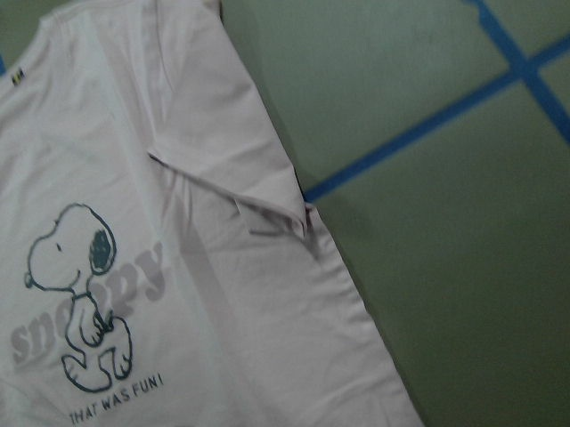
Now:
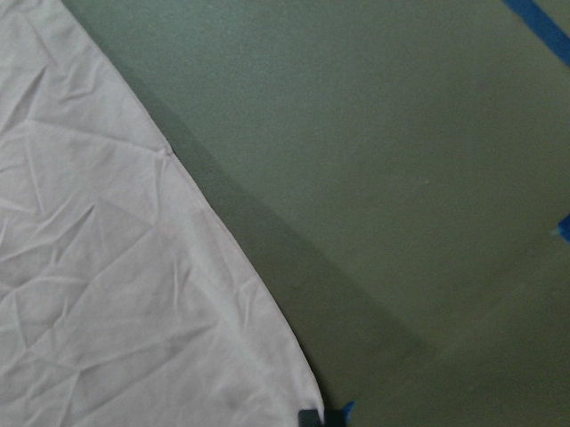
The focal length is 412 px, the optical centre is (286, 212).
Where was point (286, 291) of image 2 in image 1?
out of view
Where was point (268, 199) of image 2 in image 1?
out of view
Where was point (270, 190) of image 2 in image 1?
out of view
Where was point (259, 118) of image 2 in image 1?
out of view
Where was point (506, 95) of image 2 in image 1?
out of view
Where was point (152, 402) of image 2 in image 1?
out of view
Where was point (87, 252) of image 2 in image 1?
out of view
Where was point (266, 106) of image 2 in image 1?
out of view
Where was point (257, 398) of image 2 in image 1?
out of view
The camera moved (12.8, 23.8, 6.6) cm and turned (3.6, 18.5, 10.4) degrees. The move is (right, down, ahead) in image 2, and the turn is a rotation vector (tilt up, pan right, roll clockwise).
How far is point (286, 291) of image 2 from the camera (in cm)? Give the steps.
Same point in image 1: out of view, so can't triangulate
Estimated depth ≈ 18.9 cm
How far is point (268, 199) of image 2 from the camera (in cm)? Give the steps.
Same point in image 1: out of view, so can't triangulate
Estimated depth ≈ 19.3 cm
